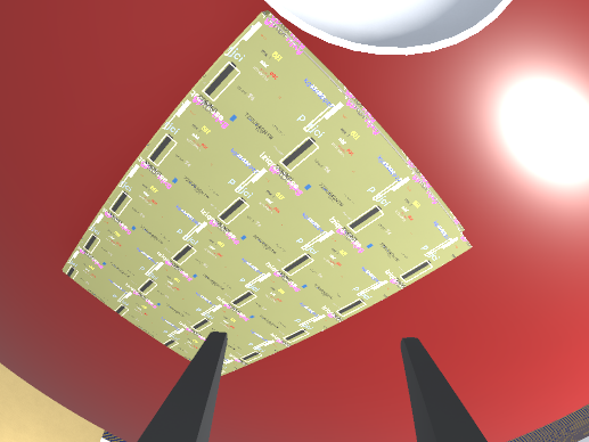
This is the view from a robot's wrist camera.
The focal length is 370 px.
estimated 3D distance, pixel (16, 242) to the book seen at (263, 210): 252 mm
pixel (6, 395) distance from pixel (132, 201): 1948 mm
depth reading for pixel (6, 395): 1284 mm
sensor-to-book seen at (263, 210) distance: 197 mm
closer one (pixel (226, 401), pixel (16, 242)): pixel (16, 242)
depth to pixel (190, 214): 204 mm
